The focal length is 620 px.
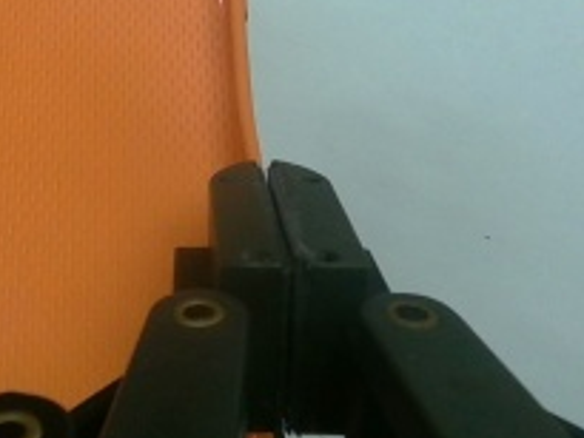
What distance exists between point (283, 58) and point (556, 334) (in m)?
0.18

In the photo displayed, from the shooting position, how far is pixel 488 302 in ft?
0.86

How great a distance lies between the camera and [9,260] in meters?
0.14

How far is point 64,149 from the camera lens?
0.15 m

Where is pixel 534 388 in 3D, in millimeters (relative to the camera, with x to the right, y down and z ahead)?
(88, 62, 246)

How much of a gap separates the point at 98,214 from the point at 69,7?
0.206ft

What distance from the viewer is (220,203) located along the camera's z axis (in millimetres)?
94

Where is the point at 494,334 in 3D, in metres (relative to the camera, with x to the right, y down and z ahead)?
(0.077, 0.044, 0.256)

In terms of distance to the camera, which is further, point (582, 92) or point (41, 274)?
point (582, 92)

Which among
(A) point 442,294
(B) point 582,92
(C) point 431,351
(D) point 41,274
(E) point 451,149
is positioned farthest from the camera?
(B) point 582,92

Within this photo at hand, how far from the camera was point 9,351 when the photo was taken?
127mm

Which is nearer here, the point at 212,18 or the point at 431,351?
the point at 431,351

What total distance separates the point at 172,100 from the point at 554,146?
0.22m

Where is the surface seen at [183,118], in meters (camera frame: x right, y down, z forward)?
(-0.027, -0.025, 0.152)

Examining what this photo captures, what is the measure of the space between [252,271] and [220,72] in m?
0.09

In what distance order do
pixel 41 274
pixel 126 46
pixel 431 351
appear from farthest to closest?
pixel 126 46
pixel 41 274
pixel 431 351

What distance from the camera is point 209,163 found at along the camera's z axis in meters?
0.15

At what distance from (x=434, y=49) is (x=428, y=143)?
0.219 ft

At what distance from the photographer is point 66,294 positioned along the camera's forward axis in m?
0.13

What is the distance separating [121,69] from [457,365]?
0.400ft

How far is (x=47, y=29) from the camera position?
0.16m

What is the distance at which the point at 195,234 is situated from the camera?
0.14m

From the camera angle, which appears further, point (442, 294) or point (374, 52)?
point (374, 52)
